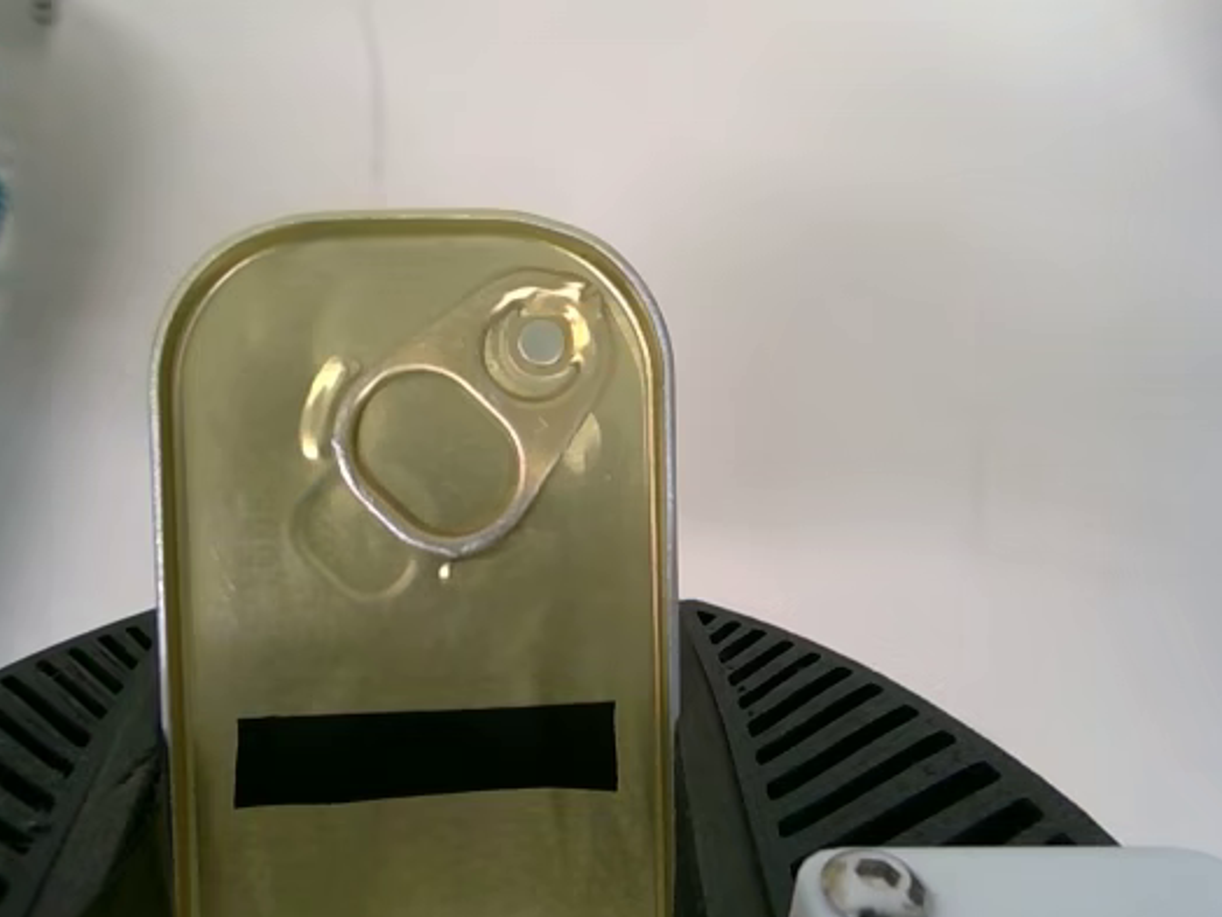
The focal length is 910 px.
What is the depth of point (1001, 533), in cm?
32.7
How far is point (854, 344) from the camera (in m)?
0.333
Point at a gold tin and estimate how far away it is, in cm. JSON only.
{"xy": [418, 519], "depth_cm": 10.0}
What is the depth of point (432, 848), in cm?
9.9
